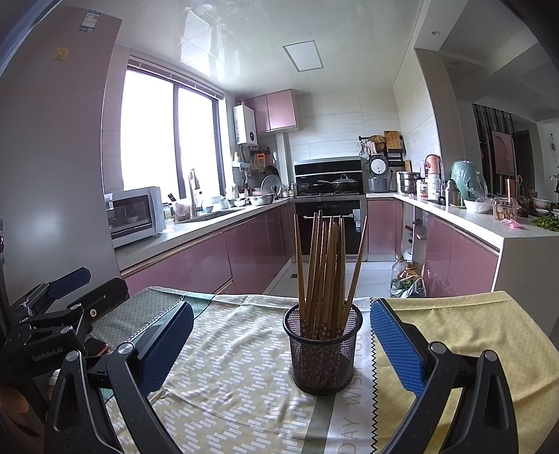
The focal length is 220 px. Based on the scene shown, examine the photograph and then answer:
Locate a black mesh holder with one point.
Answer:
(323, 352)

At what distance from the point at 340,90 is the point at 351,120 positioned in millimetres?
479

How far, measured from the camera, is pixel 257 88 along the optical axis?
241.4cm

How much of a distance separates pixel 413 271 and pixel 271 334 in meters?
1.486

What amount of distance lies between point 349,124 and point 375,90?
2.199 ft

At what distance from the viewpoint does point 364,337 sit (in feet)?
0.978

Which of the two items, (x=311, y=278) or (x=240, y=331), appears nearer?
(x=311, y=278)

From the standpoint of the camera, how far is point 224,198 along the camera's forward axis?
225.4 centimetres

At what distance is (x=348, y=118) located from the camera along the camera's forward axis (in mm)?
2605

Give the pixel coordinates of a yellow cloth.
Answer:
(474,334)

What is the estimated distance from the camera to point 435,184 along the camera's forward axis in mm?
1423

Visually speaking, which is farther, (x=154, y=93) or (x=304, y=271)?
(x=304, y=271)

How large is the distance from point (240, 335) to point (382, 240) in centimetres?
232.7

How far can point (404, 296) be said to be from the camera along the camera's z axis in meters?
1.152

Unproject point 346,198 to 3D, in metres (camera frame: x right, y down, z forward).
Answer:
(0.740, -0.319, 2.328)

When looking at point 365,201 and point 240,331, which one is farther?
point 365,201

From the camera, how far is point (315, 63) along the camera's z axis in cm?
183.0

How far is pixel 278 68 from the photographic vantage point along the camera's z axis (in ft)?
6.359

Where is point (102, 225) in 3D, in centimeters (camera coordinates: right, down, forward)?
(-52.1, -1.6, 48.6)
